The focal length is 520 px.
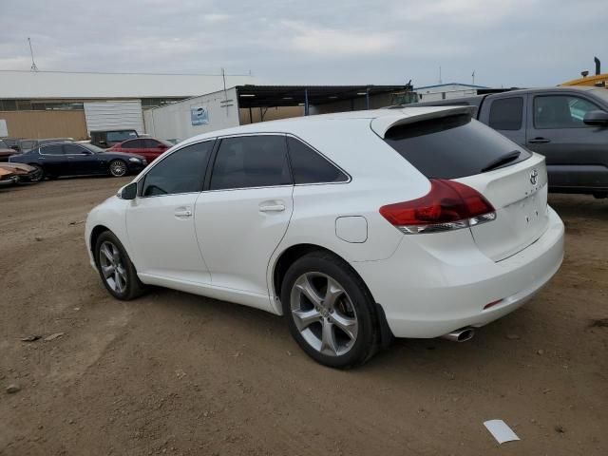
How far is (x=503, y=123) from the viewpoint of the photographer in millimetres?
7430

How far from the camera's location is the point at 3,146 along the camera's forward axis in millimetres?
22484

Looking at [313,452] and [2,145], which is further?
[2,145]

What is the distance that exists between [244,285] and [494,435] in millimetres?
1913

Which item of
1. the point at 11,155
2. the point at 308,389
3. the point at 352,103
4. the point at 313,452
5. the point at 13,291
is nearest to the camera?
the point at 313,452

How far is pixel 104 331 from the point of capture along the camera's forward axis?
4367mm

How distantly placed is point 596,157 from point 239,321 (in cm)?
505

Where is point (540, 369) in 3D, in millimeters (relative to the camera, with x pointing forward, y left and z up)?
(3209, -1456, -870)

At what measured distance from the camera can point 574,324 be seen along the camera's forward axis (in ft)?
12.4

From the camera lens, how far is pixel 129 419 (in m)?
3.03

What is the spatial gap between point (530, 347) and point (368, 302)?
1.28m

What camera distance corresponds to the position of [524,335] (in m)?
3.65

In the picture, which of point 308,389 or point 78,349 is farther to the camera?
point 78,349

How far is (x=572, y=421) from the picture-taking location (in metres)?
2.68

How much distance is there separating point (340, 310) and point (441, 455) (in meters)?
1.04

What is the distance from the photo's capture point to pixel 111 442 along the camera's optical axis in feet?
9.30

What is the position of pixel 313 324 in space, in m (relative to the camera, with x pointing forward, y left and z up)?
(3.49, -0.07, -0.65)

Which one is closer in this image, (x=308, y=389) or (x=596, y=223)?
(x=308, y=389)

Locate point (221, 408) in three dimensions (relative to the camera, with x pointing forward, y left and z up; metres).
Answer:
(3.06, 0.48, -1.06)

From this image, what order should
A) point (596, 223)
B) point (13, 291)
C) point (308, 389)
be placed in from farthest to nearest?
point (596, 223), point (13, 291), point (308, 389)

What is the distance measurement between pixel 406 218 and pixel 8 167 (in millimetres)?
17020

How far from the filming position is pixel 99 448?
279 cm

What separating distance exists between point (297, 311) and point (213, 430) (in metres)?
0.94
